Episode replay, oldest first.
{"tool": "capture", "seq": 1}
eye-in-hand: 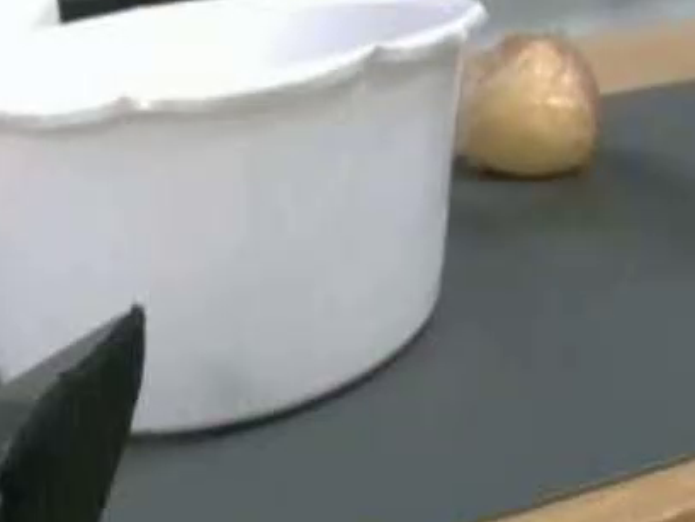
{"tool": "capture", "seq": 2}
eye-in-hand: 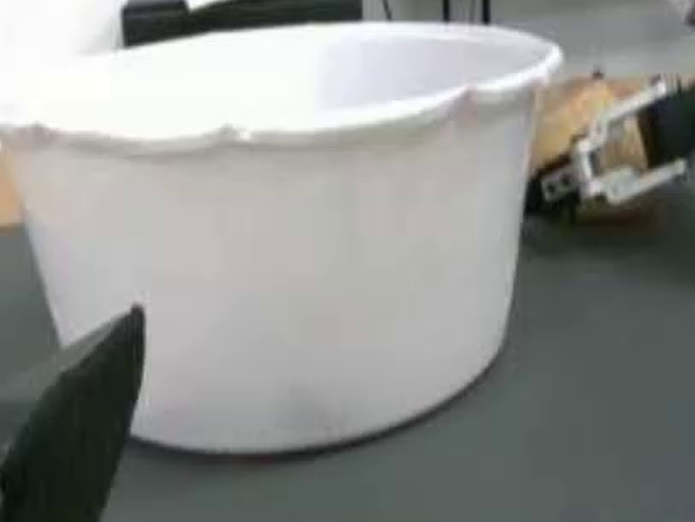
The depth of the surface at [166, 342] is 29 cm.
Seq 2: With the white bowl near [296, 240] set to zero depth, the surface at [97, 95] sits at 14 cm.
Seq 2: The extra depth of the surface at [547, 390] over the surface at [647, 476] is 6 cm.
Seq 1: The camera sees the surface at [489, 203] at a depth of 48 cm.
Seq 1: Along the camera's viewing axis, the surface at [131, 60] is 45 cm out.
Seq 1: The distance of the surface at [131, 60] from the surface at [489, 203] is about 21 cm.
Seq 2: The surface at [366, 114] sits 27 cm from the camera.
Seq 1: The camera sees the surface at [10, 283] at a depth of 29 cm.
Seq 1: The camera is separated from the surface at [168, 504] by 28 cm.
